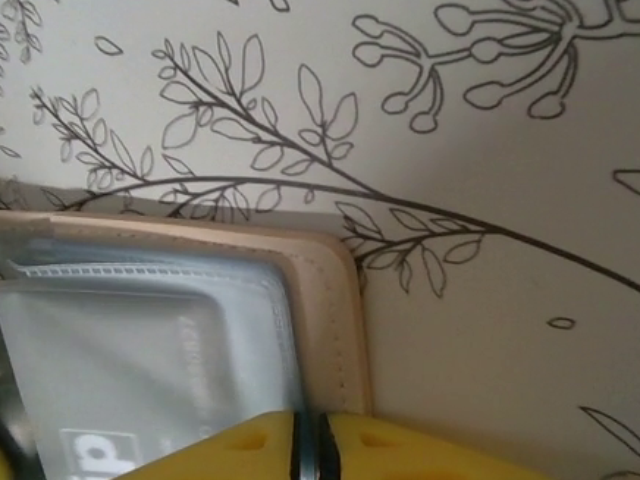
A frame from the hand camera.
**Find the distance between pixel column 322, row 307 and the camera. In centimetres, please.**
In camera coordinates, pixel column 322, row 307 has a depth of 8.3 centimetres.

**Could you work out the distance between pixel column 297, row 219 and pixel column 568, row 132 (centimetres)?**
Straight-line distance, pixel column 297, row 219 to pixel column 568, row 132: 3.8 centimetres.

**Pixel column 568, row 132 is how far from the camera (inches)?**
In camera coordinates, pixel column 568, row 132 has a depth of 2.4 inches.

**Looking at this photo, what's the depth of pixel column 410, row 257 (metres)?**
The estimated depth of pixel column 410, row 257 from the camera is 0.077 metres.

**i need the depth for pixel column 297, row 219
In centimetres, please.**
The distance between the lens and pixel column 297, row 219 is 8.3 centimetres.

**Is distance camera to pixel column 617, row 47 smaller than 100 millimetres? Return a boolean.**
true

